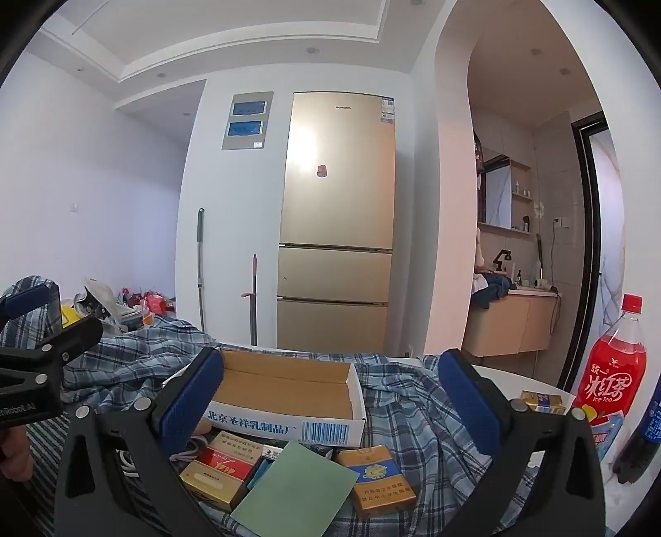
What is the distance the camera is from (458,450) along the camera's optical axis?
210 millimetres

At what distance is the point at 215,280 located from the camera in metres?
1.69

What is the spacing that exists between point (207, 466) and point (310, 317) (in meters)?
1.01

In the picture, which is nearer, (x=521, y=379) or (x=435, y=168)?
(x=521, y=379)

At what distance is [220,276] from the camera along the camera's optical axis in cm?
168.3

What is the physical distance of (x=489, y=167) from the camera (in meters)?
1.62

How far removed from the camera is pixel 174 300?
3253mm

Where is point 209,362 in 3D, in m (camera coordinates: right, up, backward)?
(-0.047, -0.034, -0.088)

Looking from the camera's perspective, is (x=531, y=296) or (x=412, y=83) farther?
(x=412, y=83)

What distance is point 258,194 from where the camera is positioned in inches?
63.90

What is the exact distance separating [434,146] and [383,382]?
1.33 m

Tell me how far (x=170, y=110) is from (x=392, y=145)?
8.468ft

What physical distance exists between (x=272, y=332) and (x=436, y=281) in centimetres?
112.9

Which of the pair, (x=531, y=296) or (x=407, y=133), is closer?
(x=531, y=296)

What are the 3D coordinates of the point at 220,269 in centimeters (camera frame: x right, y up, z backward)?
(-76.8, 4.8, -167.8)

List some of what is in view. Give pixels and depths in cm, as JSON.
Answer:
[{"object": "open shallow cardboard box", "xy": [285, 392], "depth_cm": 36.4}]

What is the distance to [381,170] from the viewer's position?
110.7 centimetres

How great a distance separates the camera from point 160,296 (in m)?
2.64
